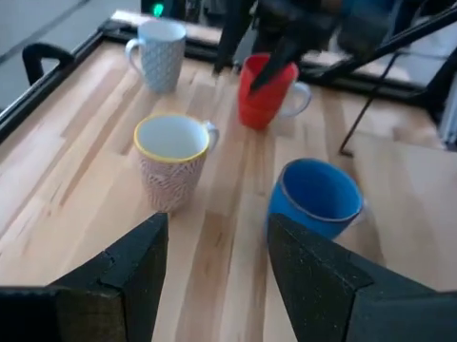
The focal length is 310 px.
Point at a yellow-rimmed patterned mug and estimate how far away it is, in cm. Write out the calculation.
Location: (176, 139)
Opposite edges: (148, 194), (185, 116)
Size in the image = √((185 − 148)² + (194 − 116)²) = 86 px
Real size ≈ 10.6 cm
Distance from the camera = focal length × real size ÷ size in the image = 310 × 10.6 ÷ 86 = 38.2 cm
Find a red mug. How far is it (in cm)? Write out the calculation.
Location: (261, 104)
Opposite edges: (239, 91), (310, 91)
Size in the image = 310 − 239 = 71 px
Real size ≈ 11.3 cm
Distance from the camera = focal length × real size ÷ size in the image = 310 × 11.3 ÷ 71 = 49.3 cm
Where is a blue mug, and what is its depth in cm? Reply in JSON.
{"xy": [316, 198], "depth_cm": 37.2}
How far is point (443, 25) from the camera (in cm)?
53.8
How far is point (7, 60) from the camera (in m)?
2.175
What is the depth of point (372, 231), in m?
0.373
